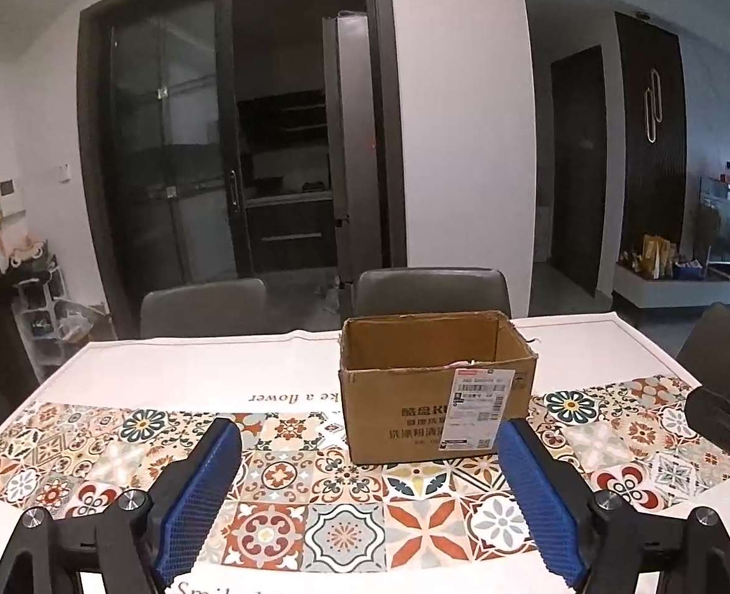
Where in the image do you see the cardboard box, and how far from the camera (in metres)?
(435,388), 0.421 metres

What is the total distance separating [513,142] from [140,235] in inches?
71.76

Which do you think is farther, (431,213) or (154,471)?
(431,213)

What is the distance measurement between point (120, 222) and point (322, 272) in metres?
1.987

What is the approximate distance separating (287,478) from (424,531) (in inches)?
7.51

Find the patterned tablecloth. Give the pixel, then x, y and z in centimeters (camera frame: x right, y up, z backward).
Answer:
(349, 521), at (-1.9, -25.5, -38.6)

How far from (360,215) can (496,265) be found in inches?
26.12

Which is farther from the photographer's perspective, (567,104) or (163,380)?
(567,104)

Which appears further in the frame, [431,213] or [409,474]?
[431,213]

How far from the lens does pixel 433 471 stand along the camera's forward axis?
45.1cm

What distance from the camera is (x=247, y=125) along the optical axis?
11.127 feet

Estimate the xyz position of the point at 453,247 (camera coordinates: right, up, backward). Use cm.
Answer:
(38.2, 21.7, -161.8)

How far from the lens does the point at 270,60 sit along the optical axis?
3072 millimetres

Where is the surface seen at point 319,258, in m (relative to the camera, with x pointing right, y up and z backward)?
(-0.426, 0.355, -3.551)

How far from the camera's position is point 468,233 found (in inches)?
62.92

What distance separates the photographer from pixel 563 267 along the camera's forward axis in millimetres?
3330

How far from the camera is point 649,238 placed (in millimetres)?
2104

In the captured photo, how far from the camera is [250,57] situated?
10.029ft

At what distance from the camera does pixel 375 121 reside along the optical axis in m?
1.546
